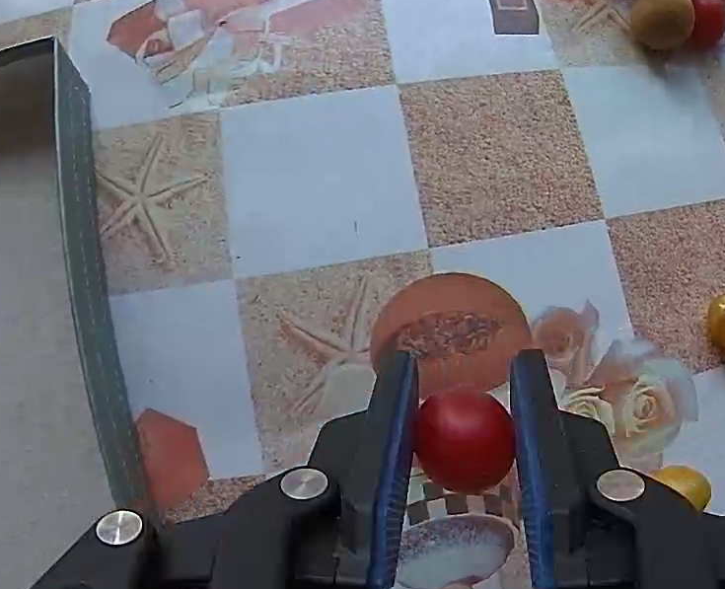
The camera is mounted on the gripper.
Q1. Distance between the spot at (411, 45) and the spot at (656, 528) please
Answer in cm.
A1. ~19.9cm

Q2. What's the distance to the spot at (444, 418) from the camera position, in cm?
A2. ~11.7cm

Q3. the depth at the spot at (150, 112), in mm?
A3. ~214mm

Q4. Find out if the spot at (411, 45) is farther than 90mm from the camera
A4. yes

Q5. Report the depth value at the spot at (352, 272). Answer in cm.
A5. ~20.4cm

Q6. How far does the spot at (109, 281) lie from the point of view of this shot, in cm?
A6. ~20.1cm

